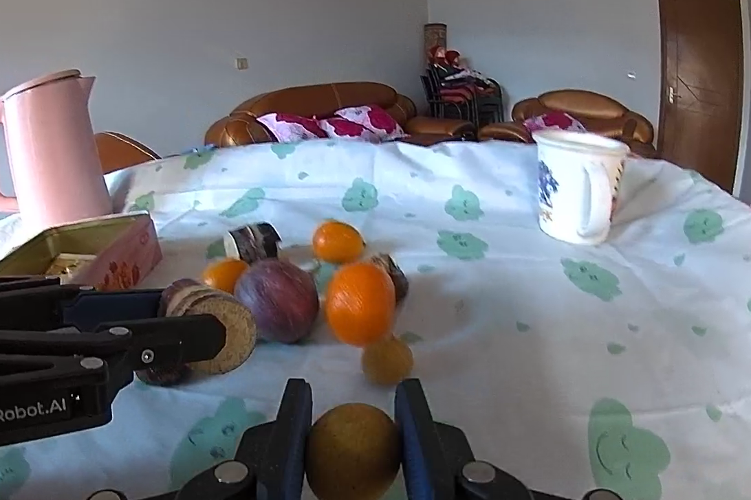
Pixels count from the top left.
- the white mug located at (579, 164) distance from the small orange located at (362, 291): 24 centimeters.
- the small orange located at (362, 291) - width: 4 centimeters.
- closer: the small orange located at (362, 291) or the white mug located at (579, 164): The small orange.
